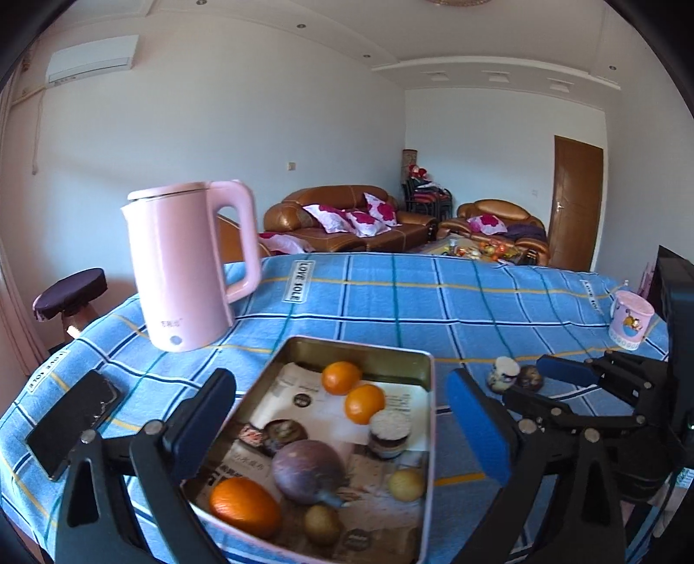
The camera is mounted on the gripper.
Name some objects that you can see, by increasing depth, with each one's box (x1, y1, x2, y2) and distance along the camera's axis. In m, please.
- orange fruit: [210, 476, 282, 539]; 0.113 m
- purple round fruit: [272, 439, 346, 507]; 0.136 m
- small yellow-green fruit: [388, 469, 426, 502]; 0.142 m
- dark brown round object: [263, 419, 308, 456]; 0.183 m
- orange fruit: [344, 384, 386, 425]; 0.210 m
- small white-topped jar: [487, 356, 520, 394]; 0.234 m
- orange fruit: [321, 361, 362, 395]; 0.243 m
- rectangular metal tray: [183, 336, 436, 564]; 0.265 m
- pink electric kettle: [122, 180, 261, 352]; 0.295 m
- brown leather sofa: [264, 185, 436, 252]; 2.337 m
- brown leather sofa: [437, 199, 550, 266]; 3.052 m

